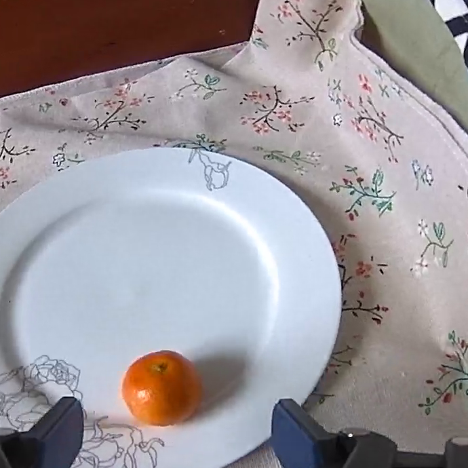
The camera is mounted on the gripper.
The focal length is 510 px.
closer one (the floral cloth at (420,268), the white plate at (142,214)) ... the floral cloth
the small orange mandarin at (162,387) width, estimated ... 3.5 cm
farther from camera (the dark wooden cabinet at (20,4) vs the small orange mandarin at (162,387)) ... the dark wooden cabinet
